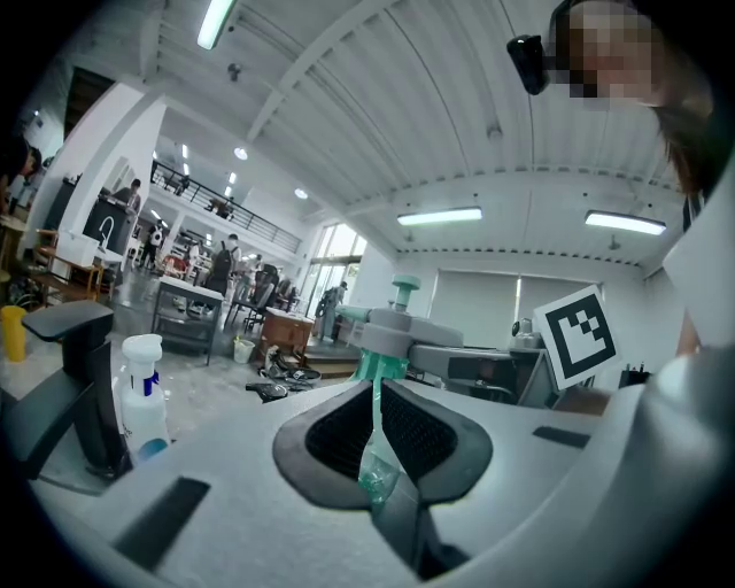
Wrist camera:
Query: Please report the distance between the lens and the bottle at 388,334.
1) 19 centimeters
2) 11 centimeters
Result: 1
Query: Which is further into the scene, the spot at 311,275 or the spot at 279,169?
1) the spot at 311,275
2) the spot at 279,169
Result: 1
Query: I'd like the distance from the camera to the spot at 226,360.
1) 78 centimeters
2) 165 centimeters
Result: 2
Query: Range to the spot at 378,318?
1) 31 centimeters
2) 20 centimeters
Result: 2
Query: How far is the spot at 279,169 located from the spot at 378,318?
1) 519 centimeters
2) 281 centimeters
Result: 2
